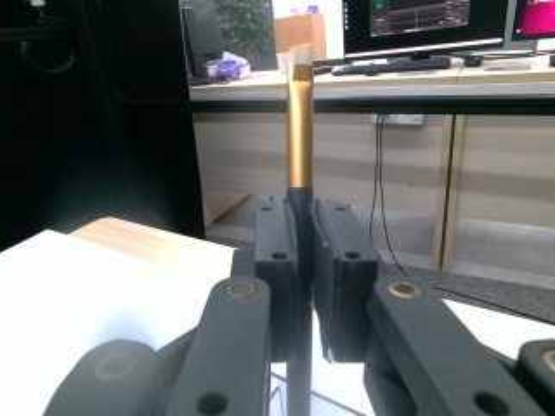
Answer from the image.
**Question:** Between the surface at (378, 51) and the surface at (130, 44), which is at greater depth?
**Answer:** The surface at (378, 51).

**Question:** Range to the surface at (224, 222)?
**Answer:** 6.8 ft.

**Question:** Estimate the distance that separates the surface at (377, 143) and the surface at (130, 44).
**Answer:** 3.2 ft.

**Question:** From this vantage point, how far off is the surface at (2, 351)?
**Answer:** 1.2 ft.

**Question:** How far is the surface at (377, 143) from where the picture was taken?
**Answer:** 4.6 ft.

